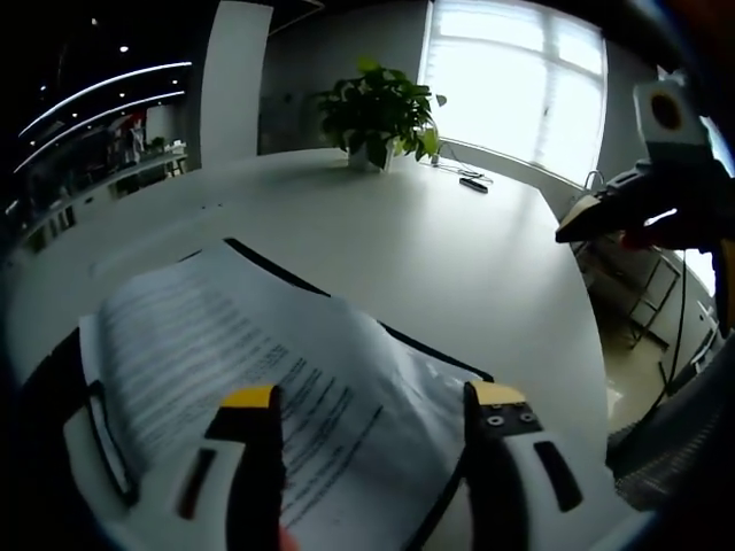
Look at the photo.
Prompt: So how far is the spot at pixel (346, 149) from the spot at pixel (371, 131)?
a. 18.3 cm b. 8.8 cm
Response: b

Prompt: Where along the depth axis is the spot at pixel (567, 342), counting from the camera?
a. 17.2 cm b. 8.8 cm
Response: a

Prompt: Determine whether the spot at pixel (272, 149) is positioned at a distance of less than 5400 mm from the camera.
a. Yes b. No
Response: a

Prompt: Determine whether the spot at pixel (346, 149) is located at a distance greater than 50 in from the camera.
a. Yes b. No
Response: b

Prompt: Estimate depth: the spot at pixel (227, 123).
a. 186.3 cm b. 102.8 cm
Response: a

